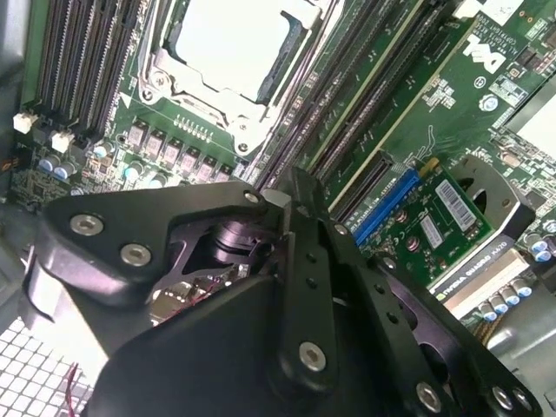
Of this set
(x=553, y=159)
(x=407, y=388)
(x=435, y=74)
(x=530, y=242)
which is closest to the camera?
(x=407, y=388)

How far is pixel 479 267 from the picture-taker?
132 millimetres

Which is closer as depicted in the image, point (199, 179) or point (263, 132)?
point (263, 132)

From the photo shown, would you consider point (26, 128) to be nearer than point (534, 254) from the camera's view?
Yes

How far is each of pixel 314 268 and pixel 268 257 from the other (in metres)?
0.020

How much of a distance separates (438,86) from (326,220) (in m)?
0.090

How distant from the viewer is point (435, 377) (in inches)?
3.01

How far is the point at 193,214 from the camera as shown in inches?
3.74

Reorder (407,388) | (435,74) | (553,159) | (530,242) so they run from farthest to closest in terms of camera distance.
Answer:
(530,242) > (553,159) > (435,74) > (407,388)

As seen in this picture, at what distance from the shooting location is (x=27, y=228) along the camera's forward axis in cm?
21.6

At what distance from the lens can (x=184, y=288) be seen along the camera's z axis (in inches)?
9.09

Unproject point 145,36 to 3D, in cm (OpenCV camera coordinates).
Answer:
(-6.2, -8.1, 16.2)

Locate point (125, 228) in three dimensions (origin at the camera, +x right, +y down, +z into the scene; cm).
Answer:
(-3.4, 0.5, 7.8)

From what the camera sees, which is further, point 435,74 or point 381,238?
point 381,238

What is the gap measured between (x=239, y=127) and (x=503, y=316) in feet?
0.710

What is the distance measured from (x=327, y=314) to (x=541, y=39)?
160 mm

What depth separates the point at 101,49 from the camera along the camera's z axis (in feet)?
0.544

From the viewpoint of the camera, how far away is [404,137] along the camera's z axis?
0.178 metres

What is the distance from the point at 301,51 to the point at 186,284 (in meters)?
0.161

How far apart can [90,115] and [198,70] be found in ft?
0.227

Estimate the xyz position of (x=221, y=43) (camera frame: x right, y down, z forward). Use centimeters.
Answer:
(-2.5, -7.4, 15.5)

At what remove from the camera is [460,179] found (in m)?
0.154

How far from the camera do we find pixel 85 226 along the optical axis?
0.239 feet
